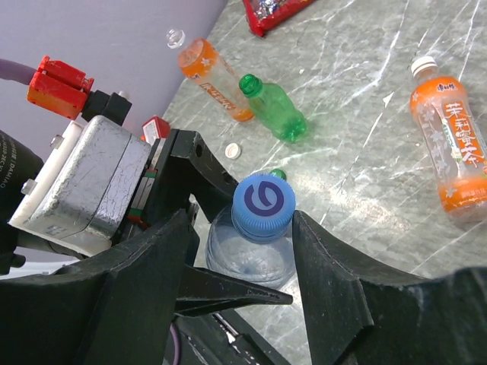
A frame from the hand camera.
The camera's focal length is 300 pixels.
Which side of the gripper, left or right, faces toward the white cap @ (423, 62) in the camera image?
right

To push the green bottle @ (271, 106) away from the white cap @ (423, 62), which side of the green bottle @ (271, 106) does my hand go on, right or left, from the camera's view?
right

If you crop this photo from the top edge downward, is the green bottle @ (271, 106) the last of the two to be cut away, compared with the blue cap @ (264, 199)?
no

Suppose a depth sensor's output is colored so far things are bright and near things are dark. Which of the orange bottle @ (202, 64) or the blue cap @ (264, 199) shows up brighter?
the orange bottle

